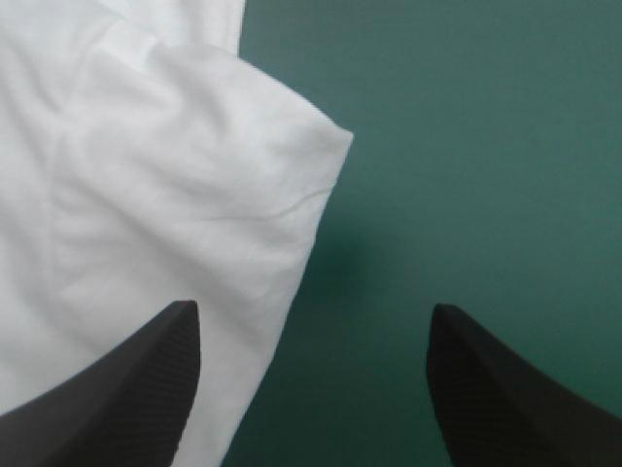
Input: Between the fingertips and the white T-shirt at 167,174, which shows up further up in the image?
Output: The white T-shirt at 167,174
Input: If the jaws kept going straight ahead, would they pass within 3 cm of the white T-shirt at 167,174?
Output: No
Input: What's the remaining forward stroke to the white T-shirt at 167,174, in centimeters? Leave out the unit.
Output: 3.7
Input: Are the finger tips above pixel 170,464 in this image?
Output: Yes
